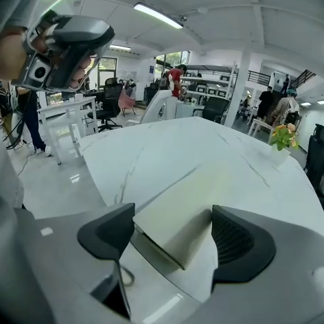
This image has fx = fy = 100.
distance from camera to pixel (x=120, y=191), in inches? The depth is 6.2 inches.
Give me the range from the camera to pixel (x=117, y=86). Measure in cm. Maybe 177.7 centimeters.
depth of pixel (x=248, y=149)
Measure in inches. Roughly 12.7 inches from the viewpoint.
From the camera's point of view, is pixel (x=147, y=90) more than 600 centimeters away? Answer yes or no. no
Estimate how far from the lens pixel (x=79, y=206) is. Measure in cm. Estimated at 90.6 centimeters.
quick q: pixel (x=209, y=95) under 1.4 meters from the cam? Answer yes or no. no
